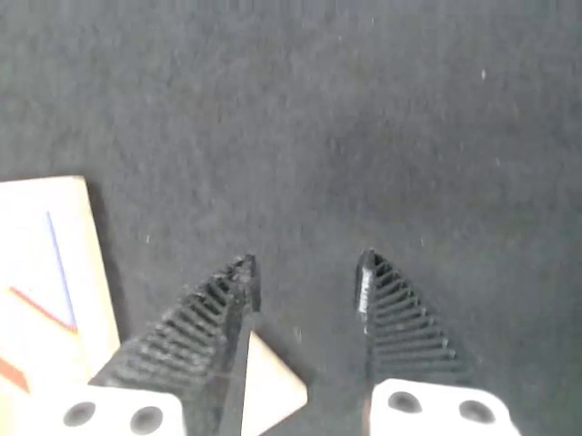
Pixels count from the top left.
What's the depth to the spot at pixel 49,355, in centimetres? roughly 16.4 cm
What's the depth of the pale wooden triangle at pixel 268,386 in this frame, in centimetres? roughly 15.9 cm
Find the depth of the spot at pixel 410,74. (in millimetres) roughly 141 mm
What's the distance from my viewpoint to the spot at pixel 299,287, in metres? roughly 0.159 m
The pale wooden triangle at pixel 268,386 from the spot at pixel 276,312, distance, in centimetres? roughly 2.8 cm
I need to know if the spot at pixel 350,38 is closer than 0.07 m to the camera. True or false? false
